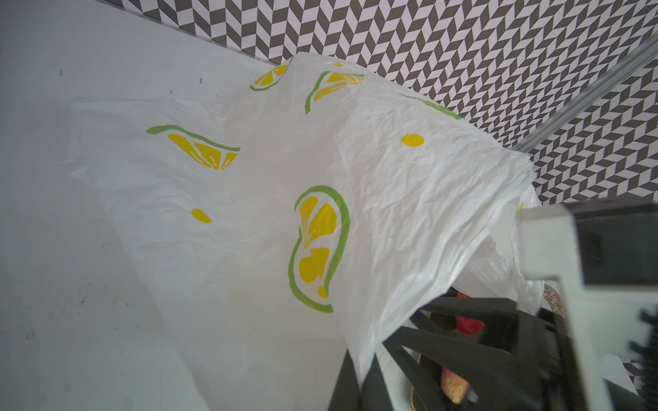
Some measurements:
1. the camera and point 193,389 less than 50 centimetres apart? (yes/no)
yes
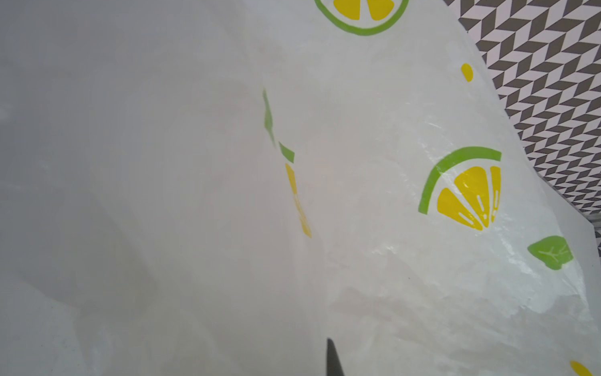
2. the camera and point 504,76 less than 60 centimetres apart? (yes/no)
yes
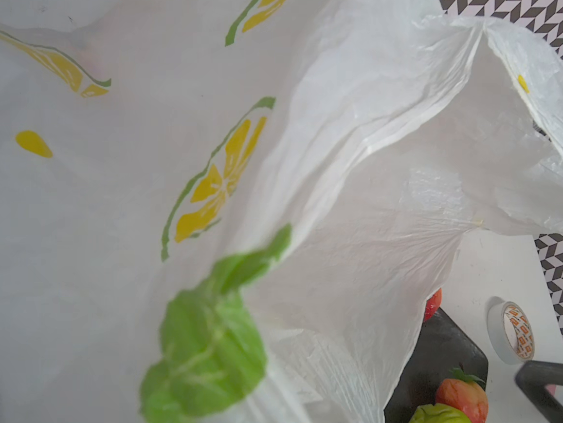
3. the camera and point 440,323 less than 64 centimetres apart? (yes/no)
yes
